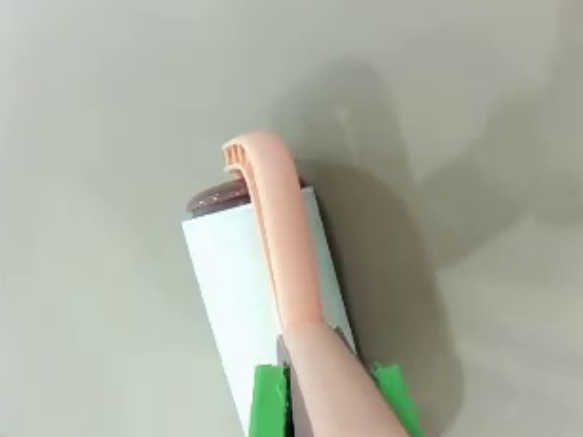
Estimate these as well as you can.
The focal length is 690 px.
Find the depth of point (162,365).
12.9 in
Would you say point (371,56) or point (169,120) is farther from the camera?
point (169,120)
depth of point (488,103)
7.5 in
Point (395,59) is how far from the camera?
8.1 in
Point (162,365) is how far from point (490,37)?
8.8 in
